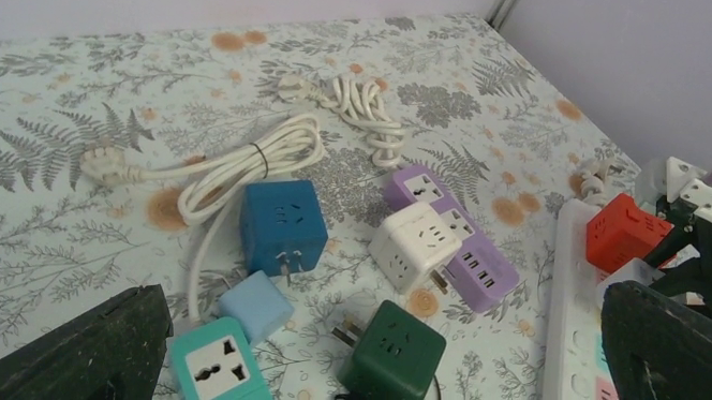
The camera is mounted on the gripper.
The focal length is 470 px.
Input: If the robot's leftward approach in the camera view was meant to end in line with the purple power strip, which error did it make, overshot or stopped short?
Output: overshot
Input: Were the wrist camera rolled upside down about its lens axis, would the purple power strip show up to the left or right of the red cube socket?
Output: right
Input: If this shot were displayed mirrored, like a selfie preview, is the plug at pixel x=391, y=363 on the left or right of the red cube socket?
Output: right
